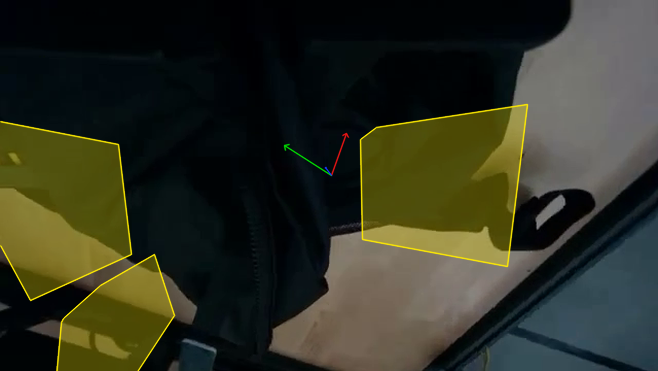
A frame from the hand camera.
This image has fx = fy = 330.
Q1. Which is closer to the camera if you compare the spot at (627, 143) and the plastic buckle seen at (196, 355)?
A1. the spot at (627, 143)

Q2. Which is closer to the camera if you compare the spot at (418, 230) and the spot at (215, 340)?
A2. the spot at (418, 230)

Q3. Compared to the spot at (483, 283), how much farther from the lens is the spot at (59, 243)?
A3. 0.070 m

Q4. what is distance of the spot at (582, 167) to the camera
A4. 0.265 m

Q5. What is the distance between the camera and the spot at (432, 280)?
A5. 0.367 m

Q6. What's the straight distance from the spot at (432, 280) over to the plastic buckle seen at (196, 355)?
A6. 0.366 m

